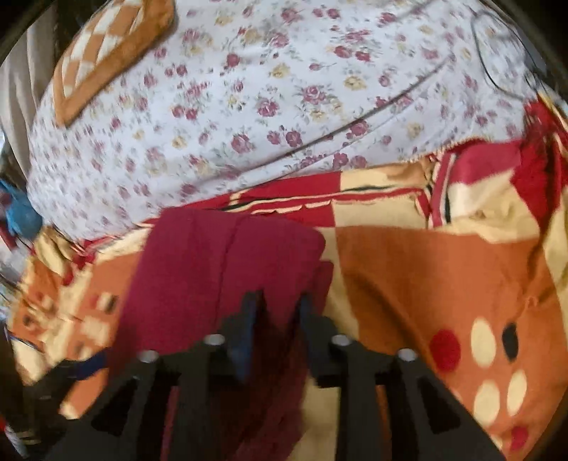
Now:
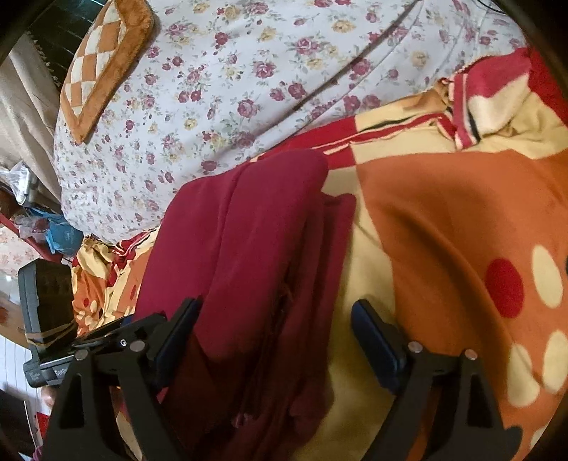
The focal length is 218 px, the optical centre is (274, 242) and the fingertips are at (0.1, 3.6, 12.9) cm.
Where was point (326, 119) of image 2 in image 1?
[312, 170]
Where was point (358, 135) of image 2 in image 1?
[340, 194]
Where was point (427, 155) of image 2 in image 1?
[399, 230]
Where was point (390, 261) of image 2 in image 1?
[357, 325]
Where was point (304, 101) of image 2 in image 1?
[297, 149]
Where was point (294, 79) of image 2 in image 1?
[294, 127]
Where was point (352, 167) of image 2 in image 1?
[331, 228]
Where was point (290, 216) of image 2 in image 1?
[290, 282]
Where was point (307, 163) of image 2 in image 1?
[307, 237]
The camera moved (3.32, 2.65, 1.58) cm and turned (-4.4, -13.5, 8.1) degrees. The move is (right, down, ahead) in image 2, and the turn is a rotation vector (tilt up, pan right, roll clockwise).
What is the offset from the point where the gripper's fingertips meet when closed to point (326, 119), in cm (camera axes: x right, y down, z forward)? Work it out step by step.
Match in image 1: (312, 170)
Lens distortion: too large to triangulate
Depth by eye ≈ 23.7 cm
Right of the camera ≈ 6.5 cm
Down from the camera ≈ -15.4 cm
Offset = (right, down, depth) - fingertips = (6.5, -15.4, 23.7) - (0.1, 3.6, 12.9) = (6.4, -19.0, 10.8) cm
Between the fingers? no
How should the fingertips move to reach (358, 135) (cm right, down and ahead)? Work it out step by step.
Match in image 1: (340, 194)
Lens distortion: too large to triangulate
Depth by eye ≈ 20.6 cm
Right of the camera ≈ 9.3 cm
Down from the camera ≈ -11.8 cm
Offset = (right, down, depth) - fingertips = (9.3, -11.8, 20.6) - (0.1, 3.6, 12.9) = (9.2, -15.4, 7.7) cm
Between the fingers? no
